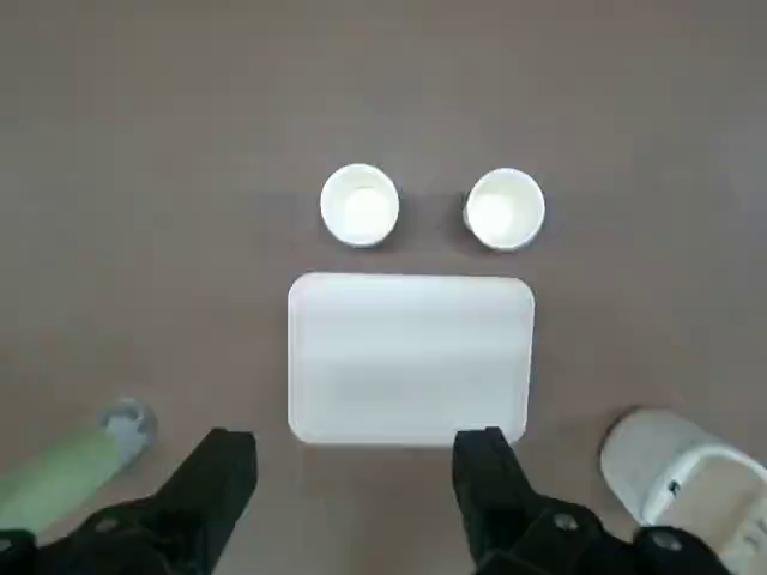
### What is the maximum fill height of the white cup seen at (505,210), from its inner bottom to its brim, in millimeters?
103

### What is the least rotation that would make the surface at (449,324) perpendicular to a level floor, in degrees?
90

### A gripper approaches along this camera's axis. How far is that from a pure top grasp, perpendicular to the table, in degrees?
6

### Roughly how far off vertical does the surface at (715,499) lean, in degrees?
72

